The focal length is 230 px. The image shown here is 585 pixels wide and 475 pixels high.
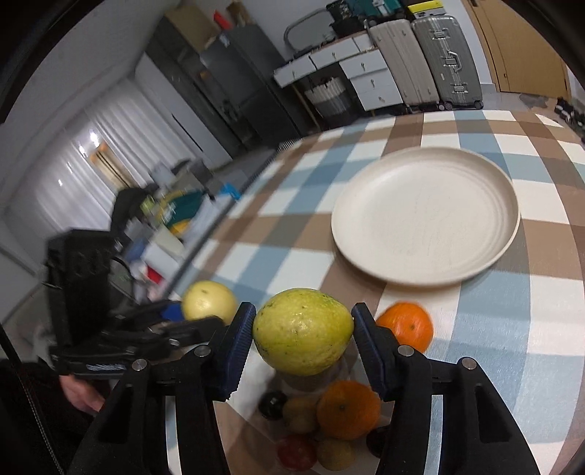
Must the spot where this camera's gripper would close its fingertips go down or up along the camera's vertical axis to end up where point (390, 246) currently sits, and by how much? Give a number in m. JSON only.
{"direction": "up", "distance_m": 0.042}

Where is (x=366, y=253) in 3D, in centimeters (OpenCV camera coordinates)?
(5.4, 0.0, 18.6)

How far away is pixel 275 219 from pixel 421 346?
0.820ft

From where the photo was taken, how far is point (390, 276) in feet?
0.512

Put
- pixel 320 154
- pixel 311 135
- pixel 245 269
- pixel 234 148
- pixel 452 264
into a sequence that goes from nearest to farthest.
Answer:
1. pixel 452 264
2. pixel 245 269
3. pixel 320 154
4. pixel 311 135
5. pixel 234 148

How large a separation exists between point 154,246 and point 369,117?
1796 mm

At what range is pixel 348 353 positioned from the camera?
14.6 centimetres

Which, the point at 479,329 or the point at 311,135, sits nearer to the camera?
the point at 479,329

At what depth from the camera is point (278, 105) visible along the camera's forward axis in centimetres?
164.5

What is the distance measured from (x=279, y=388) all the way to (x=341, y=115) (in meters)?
1.918

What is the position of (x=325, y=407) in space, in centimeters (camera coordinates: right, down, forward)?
(1.3, 8.6, 10.3)

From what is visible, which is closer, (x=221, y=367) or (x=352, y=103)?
(x=221, y=367)

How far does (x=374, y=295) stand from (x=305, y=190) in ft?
0.676

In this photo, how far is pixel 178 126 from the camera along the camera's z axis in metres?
2.304

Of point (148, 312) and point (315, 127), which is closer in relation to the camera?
point (148, 312)

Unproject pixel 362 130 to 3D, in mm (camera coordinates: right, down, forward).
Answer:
(114, -237, 376)

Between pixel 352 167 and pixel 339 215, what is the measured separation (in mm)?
124

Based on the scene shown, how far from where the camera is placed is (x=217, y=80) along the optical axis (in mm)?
1555

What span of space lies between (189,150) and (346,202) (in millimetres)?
3234

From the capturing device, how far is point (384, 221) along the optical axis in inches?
7.90

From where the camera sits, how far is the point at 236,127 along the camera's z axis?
2196 mm

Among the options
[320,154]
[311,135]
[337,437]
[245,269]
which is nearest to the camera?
[337,437]

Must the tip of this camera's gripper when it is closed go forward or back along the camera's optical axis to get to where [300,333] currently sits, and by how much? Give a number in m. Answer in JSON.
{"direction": "back", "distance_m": 0.037}

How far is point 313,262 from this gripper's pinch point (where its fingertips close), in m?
0.096

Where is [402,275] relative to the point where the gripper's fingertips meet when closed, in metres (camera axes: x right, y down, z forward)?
(0.072, -0.020, 0.025)

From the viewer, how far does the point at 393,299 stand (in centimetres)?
15.4

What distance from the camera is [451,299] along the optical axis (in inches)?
5.01
